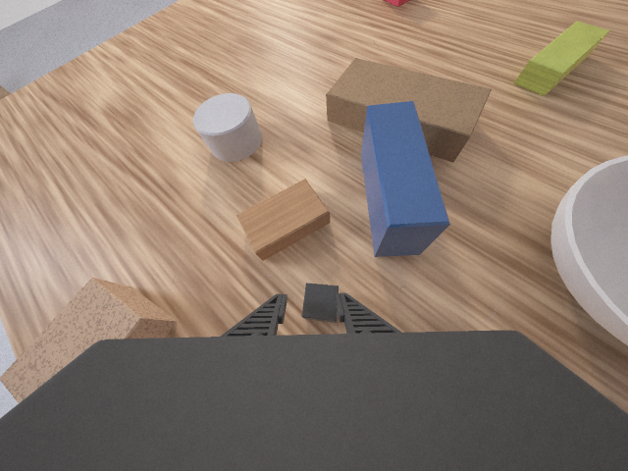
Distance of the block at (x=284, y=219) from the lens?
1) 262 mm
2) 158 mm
2) 158 mm
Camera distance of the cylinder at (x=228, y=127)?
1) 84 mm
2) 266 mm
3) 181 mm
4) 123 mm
3) 181 mm
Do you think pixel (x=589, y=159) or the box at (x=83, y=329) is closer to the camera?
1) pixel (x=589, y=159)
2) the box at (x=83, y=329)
2) the box at (x=83, y=329)
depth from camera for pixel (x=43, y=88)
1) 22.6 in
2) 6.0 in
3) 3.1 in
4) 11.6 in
4) 11.6 in
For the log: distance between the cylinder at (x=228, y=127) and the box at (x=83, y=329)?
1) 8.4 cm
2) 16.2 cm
2) 16.2 cm
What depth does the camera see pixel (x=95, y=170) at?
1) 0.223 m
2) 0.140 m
1) 0.223 m
